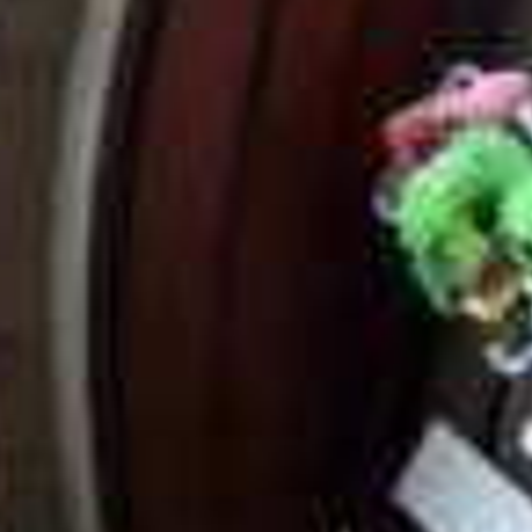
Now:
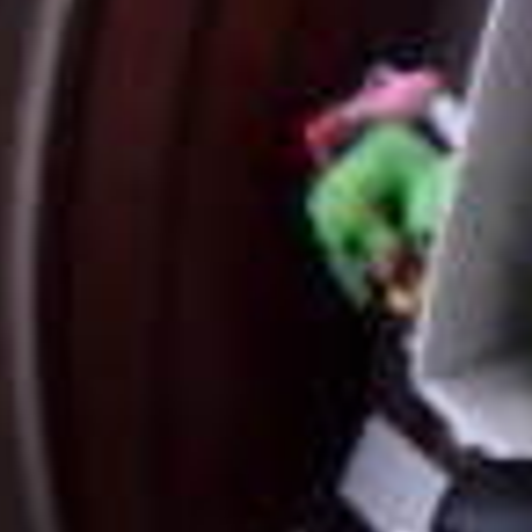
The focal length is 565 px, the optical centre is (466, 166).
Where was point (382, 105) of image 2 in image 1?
[469, 105]
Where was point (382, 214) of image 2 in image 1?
[470, 219]
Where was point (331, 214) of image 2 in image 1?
[418, 216]
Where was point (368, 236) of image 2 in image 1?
[453, 241]
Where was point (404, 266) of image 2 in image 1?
[490, 273]
